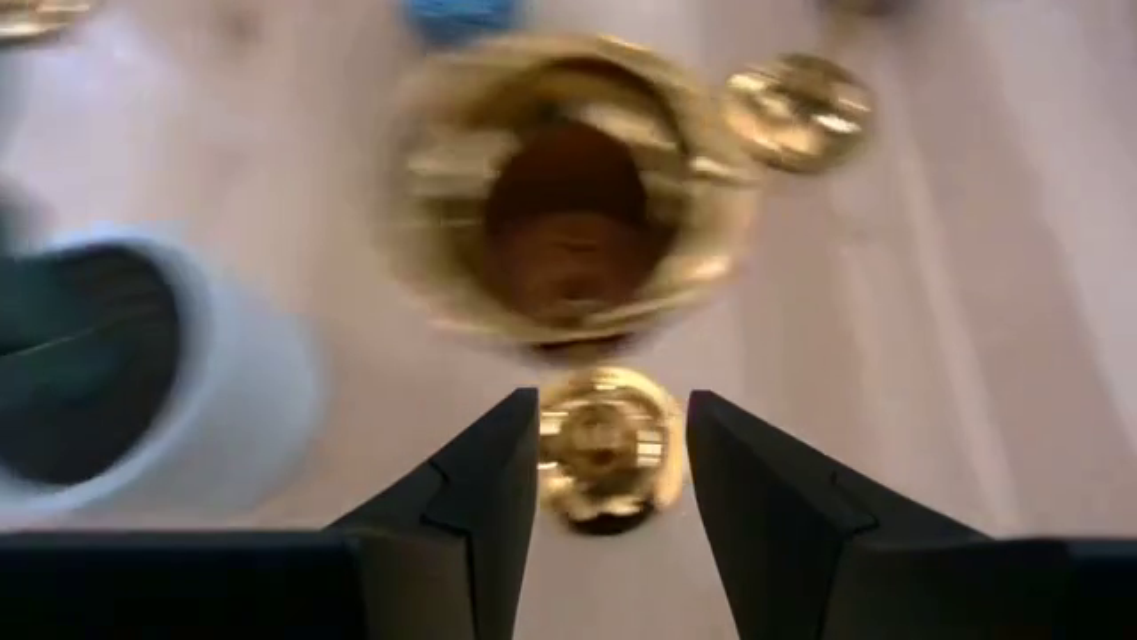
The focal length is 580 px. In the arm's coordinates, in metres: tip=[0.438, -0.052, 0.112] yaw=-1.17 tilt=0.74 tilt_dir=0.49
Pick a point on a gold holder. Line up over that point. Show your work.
Gold holder: at (610, 468)
Going straight down, the gripper lands at: (617, 479)
Offset right in the picture ≈ -0.003 m
Offset up in the picture ≈ 0.004 m
Picture right, in the arm's axes = (cos(yaw), sin(yaw)) = (cos(-1.17), sin(-1.17)) = (0.390, -0.921)
Picture up, in the arm's axes = (-sin(yaw), cos(yaw)) = (0.921, 0.390)
Move = offset right × picture right + offset up × picture up = -0.003 × (0.390, -0.921) + 0.004 × (0.921, 0.390) = (0.003, 0.004) m
New position = tip + move = (0.438, -0.052) + (0.003, 0.004) = (0.441, -0.048) m
Distance to move = √(0.003² + 0.004²) = 0.005 m
Lined up before the move (within 0.02 m)? 0.005 < 0.02, so yes
